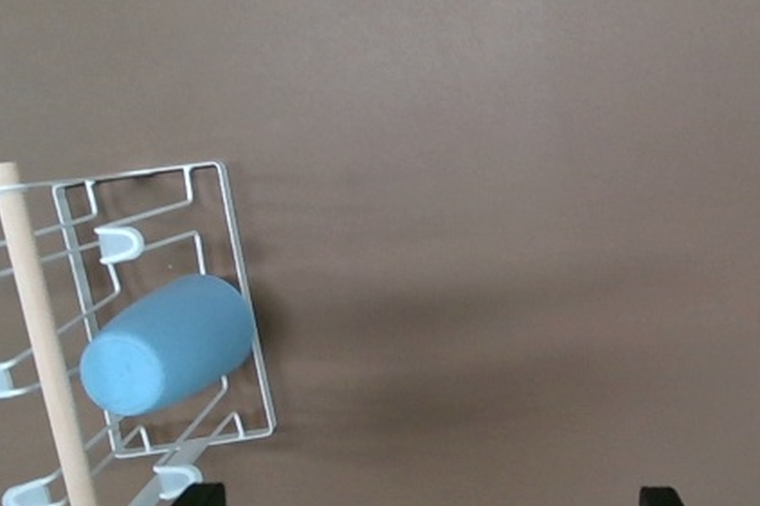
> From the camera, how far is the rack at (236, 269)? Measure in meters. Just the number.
0.556
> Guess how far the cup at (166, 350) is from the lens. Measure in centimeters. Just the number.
42.1
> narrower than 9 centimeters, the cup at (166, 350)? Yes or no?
Yes.
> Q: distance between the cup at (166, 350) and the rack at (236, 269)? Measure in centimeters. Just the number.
14.2
